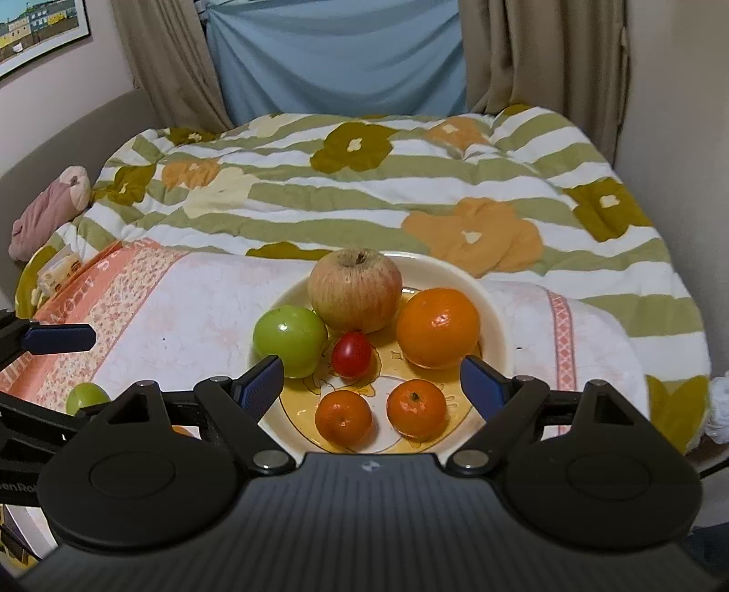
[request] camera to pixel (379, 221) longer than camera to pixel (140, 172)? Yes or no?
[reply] No.
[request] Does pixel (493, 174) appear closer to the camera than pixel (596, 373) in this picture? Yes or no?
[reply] No.
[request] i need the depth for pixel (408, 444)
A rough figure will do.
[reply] ~8 in.
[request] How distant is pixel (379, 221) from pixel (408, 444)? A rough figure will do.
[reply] ~21 in.
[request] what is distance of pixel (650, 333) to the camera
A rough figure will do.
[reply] ~15 in.
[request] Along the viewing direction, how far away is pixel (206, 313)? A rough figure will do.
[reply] ~13 in.
